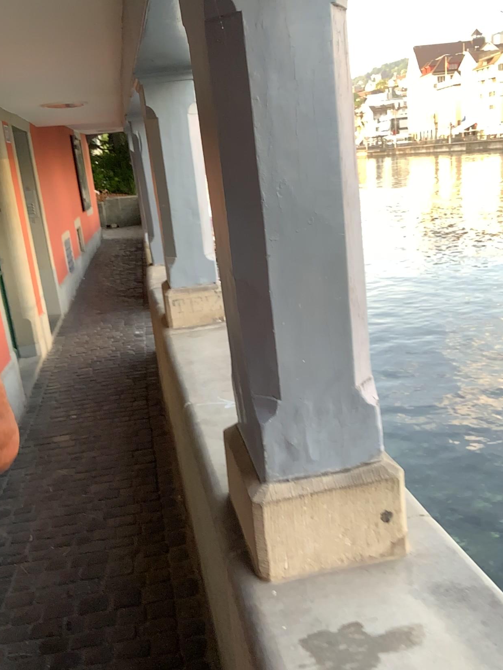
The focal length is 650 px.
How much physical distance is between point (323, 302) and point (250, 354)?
6.1 inches

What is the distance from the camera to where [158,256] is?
3.13 meters

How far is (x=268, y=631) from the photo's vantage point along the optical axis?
3.43 ft

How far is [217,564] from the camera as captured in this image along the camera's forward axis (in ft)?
5.17

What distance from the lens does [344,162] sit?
3.40 ft

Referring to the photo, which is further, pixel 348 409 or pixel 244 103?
pixel 348 409

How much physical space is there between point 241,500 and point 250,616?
0.69 ft

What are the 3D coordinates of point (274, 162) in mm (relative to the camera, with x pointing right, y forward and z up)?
(37, 1027, 270)

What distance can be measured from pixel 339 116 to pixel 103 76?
365 cm

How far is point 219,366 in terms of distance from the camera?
2389 mm

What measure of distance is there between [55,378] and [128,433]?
1.40 meters

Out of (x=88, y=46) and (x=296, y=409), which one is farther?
(x=88, y=46)

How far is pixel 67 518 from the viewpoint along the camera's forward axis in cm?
285

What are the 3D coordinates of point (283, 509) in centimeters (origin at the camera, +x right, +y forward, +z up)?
(6, 114, -31)

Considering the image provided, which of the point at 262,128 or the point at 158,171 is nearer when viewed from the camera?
the point at 262,128

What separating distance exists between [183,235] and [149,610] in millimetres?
1663

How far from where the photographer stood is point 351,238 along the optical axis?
1.07 meters

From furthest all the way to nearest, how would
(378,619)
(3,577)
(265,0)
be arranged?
(3,577) → (378,619) → (265,0)

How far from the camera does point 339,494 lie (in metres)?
1.15

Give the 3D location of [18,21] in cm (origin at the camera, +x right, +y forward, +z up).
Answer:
(-97, 276, 131)

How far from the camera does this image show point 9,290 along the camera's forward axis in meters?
4.69

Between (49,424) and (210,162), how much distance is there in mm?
3208

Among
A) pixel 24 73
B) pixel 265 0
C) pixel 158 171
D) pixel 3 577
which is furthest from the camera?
pixel 24 73
